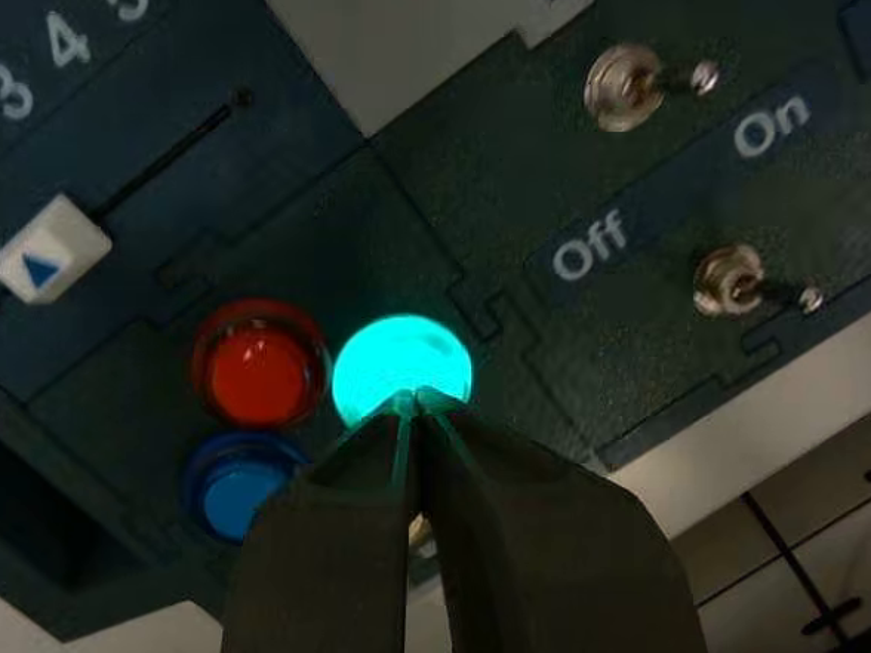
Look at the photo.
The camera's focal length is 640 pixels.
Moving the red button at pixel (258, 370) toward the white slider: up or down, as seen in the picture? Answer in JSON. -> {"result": "up"}
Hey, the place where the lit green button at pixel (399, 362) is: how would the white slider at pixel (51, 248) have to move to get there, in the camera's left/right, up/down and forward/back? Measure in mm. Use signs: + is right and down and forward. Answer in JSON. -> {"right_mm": 68, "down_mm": 24, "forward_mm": 24}
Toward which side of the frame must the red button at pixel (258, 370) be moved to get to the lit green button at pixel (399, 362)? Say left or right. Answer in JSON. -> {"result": "right"}
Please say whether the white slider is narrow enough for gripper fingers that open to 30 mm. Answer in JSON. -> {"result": true}
